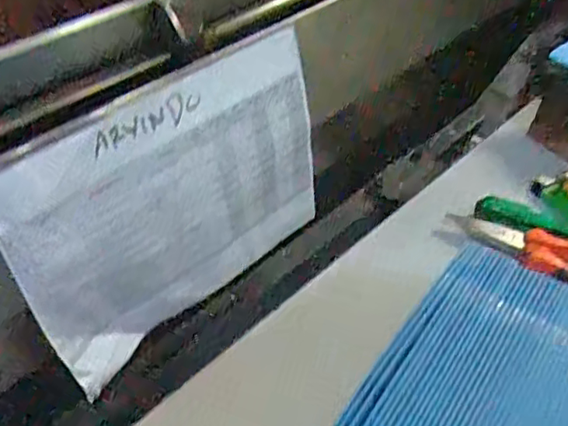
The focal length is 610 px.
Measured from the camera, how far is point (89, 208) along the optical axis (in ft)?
1.435

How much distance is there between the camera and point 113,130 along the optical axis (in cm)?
43.2

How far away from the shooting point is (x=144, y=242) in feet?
1.589

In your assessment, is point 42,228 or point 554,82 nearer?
point 42,228

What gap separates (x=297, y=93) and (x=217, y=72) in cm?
9.4

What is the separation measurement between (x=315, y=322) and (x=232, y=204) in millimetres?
134

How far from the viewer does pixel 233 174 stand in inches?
20.79

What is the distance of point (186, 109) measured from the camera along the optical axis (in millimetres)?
472

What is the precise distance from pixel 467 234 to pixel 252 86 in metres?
0.222

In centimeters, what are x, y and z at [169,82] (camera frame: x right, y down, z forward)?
(-8.5, -9.7, 45.2)

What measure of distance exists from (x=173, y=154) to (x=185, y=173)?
0.020 meters

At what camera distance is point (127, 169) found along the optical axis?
1.472ft

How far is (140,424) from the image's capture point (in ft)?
1.295

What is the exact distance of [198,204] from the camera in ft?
1.681

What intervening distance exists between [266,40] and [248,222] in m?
0.165

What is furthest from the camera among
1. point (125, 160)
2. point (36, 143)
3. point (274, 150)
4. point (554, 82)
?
point (554, 82)

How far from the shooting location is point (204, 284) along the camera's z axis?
56.5 centimetres

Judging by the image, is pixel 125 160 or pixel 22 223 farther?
pixel 125 160

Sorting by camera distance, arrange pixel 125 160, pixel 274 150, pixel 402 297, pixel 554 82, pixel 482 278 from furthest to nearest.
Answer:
pixel 554 82 > pixel 274 150 > pixel 402 297 > pixel 125 160 > pixel 482 278

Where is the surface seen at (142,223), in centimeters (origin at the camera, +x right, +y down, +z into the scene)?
(-11.1, 0.8, 47.6)

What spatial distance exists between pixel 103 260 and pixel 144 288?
0.061 metres

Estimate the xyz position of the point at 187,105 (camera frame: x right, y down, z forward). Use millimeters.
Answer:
(-75, -83, 471)

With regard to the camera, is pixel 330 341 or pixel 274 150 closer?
pixel 330 341
